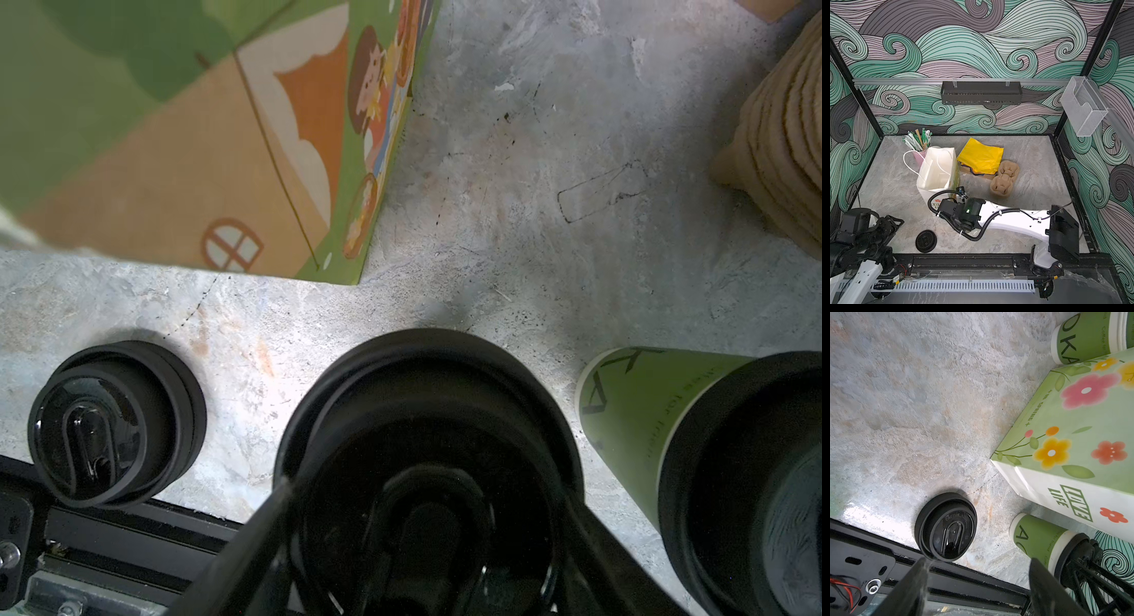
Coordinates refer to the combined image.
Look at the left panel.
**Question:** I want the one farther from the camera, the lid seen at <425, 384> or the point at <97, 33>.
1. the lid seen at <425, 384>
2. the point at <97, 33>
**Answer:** 1.

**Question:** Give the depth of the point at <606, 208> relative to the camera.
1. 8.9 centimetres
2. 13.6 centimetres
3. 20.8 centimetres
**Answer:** 3.

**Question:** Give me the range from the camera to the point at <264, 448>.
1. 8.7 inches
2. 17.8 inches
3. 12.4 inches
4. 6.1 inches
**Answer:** 1.

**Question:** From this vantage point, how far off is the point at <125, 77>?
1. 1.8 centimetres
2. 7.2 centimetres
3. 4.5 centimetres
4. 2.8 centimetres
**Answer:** 3.

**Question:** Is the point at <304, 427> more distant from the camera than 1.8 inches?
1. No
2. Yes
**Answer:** 2.

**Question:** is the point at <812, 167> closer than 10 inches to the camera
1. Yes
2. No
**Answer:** 1.

